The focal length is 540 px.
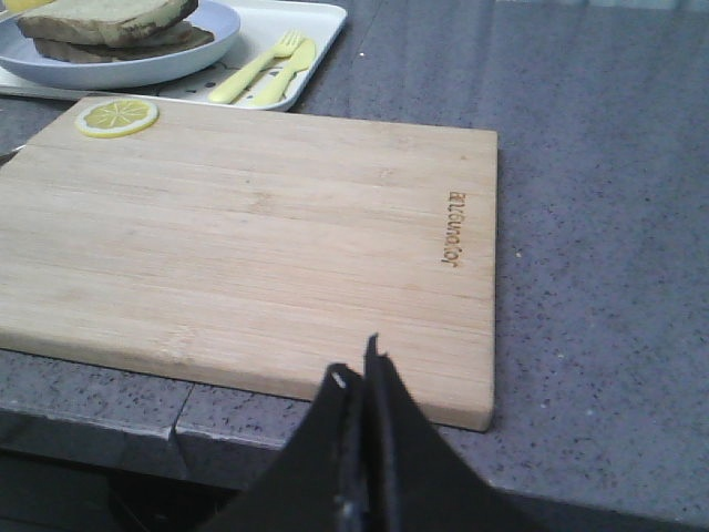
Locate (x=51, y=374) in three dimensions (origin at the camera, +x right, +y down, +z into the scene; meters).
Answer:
(-0.142, 0.057, 0.261)

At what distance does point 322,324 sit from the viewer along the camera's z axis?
0.262 metres

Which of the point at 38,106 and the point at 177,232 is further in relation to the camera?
the point at 38,106

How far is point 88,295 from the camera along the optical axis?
0.911 feet

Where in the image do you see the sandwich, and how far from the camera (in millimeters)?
(105,21), 441 millimeters

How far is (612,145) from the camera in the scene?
0.420 metres

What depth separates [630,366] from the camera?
0.863 ft

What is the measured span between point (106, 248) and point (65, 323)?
0.054 metres

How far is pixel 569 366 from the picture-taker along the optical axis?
263mm

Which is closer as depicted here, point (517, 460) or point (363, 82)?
point (517, 460)

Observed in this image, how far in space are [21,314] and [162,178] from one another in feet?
0.404

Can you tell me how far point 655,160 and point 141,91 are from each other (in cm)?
42.3

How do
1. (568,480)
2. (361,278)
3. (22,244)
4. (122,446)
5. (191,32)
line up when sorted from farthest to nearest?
(191,32), (22,244), (361,278), (122,446), (568,480)

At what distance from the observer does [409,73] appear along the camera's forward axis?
525 mm

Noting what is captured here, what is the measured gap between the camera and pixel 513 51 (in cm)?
56.6

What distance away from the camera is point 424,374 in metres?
0.240

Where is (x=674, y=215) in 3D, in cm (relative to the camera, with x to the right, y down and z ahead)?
(20.7, -2.4, 35.3)

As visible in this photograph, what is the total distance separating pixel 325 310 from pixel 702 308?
7.87 inches
